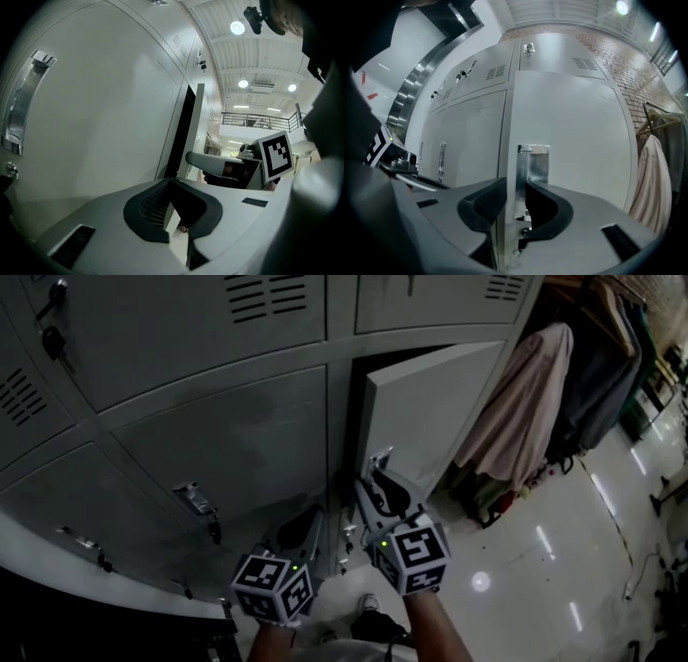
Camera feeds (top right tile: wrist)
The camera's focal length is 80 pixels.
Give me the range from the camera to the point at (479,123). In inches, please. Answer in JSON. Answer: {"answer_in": 7.5}
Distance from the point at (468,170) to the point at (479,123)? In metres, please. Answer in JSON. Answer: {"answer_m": 0.118}
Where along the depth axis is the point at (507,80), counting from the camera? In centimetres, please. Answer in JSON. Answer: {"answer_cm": 20.2}
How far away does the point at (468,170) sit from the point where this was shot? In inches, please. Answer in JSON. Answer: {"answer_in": 6.7}
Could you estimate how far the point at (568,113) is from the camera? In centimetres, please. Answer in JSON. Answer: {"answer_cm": 13.9}
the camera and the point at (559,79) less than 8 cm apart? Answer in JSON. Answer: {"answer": false}
